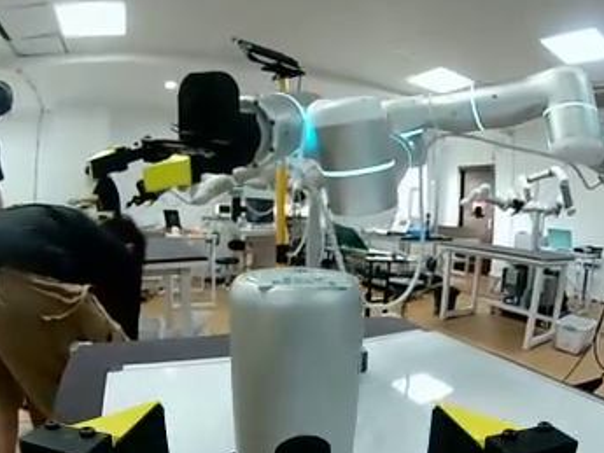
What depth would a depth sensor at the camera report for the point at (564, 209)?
~9.7 feet
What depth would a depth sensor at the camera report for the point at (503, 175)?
~18.5 feet
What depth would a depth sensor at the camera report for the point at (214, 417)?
~1.1 feet
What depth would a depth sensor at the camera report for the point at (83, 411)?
~1.1 feet
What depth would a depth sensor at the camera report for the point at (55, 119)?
~13.4 feet
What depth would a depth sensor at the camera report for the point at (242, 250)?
~15.4 feet
